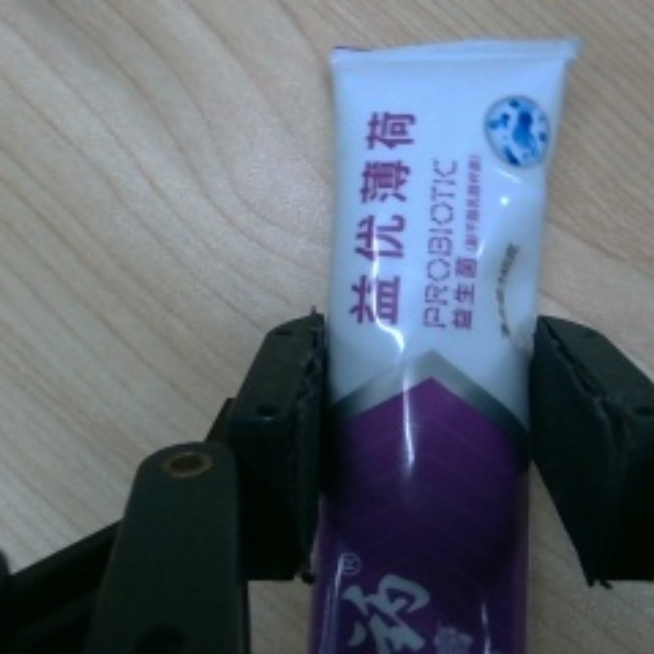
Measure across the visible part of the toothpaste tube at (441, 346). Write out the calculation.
True size ≈ 2.9 cm
Edge pixels: (329, 343), (528, 350)
Apparent size = √((528 − 329)² + (350 − 343)²) = 199 px
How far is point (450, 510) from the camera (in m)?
0.08
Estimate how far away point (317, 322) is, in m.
0.09
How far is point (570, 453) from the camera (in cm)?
7.8
